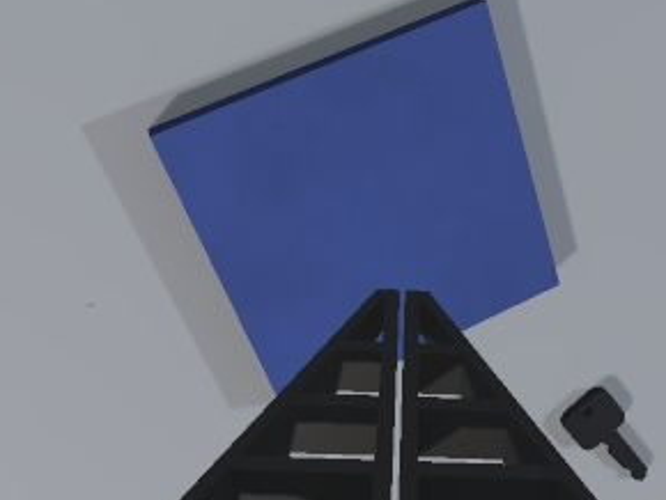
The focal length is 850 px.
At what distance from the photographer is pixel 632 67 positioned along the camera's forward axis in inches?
9.23

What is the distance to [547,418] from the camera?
0.279 meters

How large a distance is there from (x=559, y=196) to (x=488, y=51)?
0.054 metres

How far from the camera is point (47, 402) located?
0.231m

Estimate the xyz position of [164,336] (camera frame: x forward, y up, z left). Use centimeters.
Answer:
(23.2, -2.3, 4.4)

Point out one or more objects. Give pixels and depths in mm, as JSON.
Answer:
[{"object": "key", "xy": [602, 427], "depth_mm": 283}, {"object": "tile", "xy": [366, 186], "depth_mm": 221}]

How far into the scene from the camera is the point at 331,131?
0.213m

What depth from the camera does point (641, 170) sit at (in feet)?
0.818

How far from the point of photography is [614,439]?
287 mm

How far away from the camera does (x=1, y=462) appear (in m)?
0.235

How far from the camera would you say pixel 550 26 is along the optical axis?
0.732 feet

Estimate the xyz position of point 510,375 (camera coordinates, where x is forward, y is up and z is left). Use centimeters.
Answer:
(26.8, -4.0, -5.7)
